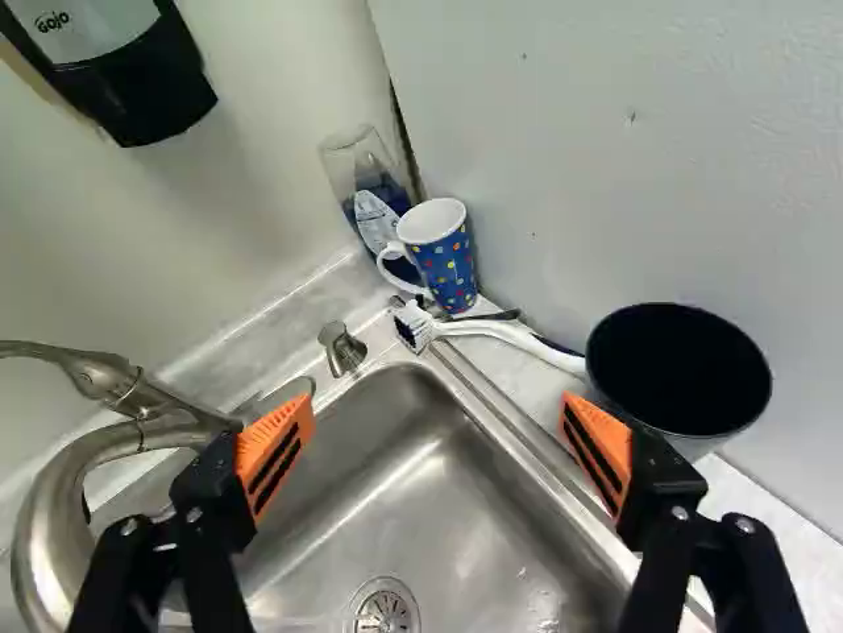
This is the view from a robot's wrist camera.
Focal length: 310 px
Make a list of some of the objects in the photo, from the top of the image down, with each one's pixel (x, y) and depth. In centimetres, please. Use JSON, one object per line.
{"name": "dish soap bottle", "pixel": [360, 170], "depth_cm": 37.7}
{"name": "blue polka dot mug", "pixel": [434, 234], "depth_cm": 37.0}
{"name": "white dish brush", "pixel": [416, 327], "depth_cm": 41.2}
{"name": "metal faucet", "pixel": [345, 352], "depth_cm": 45.1}
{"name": "black pot", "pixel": [688, 375], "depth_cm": 22.0}
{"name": "stainless steel sink", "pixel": [420, 497], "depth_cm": 51.5}
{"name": "metal sink drain", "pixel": [383, 604], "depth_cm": 45.7}

